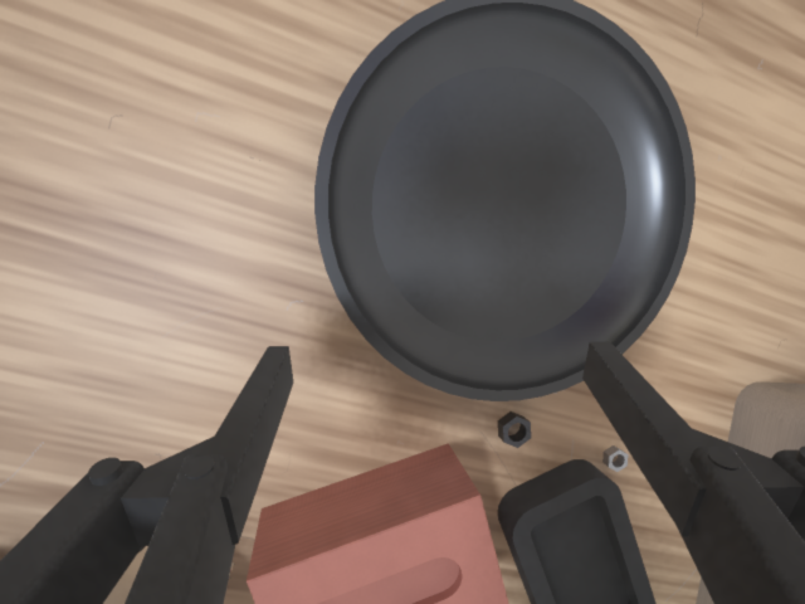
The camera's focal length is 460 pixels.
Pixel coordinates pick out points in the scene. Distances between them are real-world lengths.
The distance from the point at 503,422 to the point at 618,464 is 64 mm.
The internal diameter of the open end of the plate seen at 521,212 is 144 mm.
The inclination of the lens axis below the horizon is 77 degrees.
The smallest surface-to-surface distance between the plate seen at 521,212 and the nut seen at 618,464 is 49 mm.
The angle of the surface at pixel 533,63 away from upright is 69 degrees.
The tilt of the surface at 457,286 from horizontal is 0 degrees.
